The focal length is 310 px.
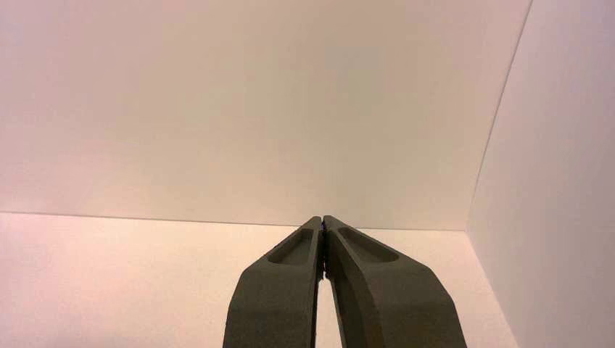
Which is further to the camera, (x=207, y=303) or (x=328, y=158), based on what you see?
(x=328, y=158)

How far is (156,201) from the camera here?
0.691m

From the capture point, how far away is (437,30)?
0.465m

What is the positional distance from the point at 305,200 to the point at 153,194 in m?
0.340

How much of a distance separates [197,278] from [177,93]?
341 millimetres

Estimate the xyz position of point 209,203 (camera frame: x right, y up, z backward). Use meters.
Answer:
(-0.204, -0.061, -0.676)

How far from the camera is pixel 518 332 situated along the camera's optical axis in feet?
1.490

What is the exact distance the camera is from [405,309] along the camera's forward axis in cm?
6.9

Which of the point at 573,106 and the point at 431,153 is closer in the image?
the point at 573,106

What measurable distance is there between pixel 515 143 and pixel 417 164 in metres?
0.157

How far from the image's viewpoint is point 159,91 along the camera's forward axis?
55.8 cm

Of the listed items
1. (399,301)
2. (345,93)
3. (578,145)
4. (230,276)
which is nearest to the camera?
(399,301)

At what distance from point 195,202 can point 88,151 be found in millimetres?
243

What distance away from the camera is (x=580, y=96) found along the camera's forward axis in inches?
13.97

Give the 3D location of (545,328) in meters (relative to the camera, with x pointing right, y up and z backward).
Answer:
(0.321, -0.203, -0.405)

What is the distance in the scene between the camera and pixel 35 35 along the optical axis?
53.0 centimetres

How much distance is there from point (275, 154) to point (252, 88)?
0.437ft

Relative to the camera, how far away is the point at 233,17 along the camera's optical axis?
480mm

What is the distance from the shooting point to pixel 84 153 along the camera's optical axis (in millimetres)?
646

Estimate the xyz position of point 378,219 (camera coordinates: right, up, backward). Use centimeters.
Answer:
(16.0, -9.3, -65.2)

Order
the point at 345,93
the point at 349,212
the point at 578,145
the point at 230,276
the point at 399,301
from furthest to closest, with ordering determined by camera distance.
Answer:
1. the point at 349,212
2. the point at 230,276
3. the point at 345,93
4. the point at 578,145
5. the point at 399,301

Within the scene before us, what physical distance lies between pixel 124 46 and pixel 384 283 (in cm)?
60.6

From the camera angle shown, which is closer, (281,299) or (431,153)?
(281,299)
